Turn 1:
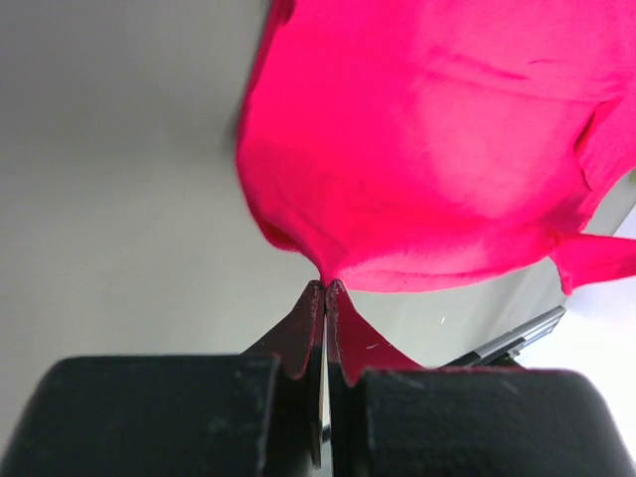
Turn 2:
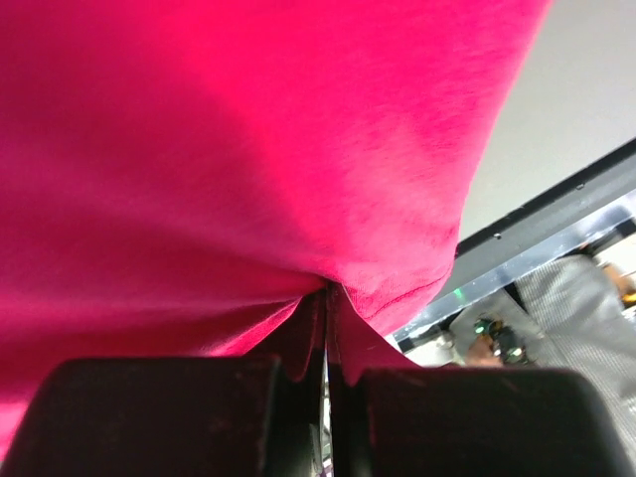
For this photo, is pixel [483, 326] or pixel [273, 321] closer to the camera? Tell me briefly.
Pixel [273, 321].

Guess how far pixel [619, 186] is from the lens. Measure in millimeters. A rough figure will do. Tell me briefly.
Somewhere near 273 mm.

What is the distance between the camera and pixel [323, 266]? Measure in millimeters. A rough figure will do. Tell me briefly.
About 136 mm from the camera.

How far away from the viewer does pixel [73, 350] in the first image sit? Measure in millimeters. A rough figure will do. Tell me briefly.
Looks like 195 mm.

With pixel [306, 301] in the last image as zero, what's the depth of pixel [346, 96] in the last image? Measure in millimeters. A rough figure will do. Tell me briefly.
Looks like -24 mm.

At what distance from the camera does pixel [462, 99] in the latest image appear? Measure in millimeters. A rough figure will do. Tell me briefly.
Approximately 108 mm.

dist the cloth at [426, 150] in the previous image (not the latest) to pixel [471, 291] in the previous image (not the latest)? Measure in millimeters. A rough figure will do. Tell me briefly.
Best guess: 269 mm.

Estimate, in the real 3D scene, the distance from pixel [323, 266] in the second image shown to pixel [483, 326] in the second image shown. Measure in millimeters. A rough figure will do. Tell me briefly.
That's roughly 953 mm.

